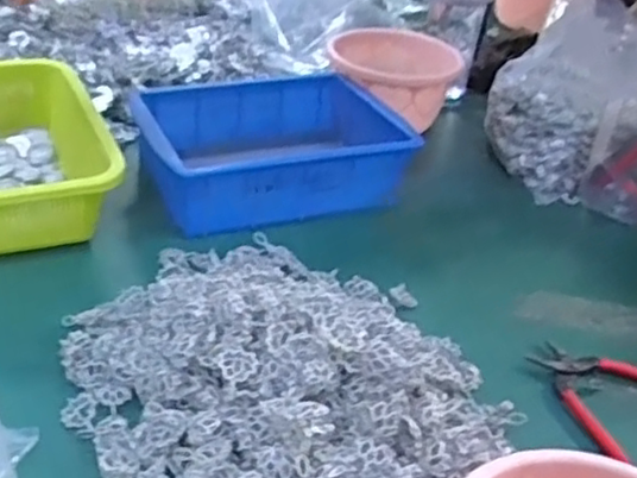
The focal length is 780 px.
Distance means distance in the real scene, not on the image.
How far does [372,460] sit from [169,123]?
46.0 centimetres

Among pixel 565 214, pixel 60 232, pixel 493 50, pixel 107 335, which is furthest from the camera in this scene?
pixel 493 50

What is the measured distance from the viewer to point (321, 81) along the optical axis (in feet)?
2.762

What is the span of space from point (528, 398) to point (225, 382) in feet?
0.761

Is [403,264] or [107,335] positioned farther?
[403,264]

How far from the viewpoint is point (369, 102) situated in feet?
2.710

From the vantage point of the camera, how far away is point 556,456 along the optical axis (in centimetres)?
40.3

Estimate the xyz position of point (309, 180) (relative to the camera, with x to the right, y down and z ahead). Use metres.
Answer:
(-0.008, -0.052, 0.697)

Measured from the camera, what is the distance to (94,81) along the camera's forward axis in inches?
32.80

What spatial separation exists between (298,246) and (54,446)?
0.322m

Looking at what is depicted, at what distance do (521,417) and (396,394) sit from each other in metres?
0.112

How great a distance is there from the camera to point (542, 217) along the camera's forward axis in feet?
2.557

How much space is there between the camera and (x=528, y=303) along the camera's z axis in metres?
0.661

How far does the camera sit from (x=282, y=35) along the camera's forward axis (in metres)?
1.026

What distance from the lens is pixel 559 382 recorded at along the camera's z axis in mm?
580

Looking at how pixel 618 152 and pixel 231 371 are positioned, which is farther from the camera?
pixel 618 152

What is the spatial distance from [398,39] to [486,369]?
425mm

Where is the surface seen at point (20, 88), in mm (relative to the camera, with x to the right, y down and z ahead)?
(-316, -160, 800)

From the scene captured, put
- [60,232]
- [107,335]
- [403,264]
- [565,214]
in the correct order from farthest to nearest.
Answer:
[565,214] → [403,264] → [60,232] → [107,335]

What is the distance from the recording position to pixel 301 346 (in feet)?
1.580

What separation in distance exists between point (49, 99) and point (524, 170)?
49.1 cm

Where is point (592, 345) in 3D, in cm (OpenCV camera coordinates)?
(20.8, 8.1, 62.4)

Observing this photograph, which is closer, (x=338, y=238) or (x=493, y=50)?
(x=338, y=238)
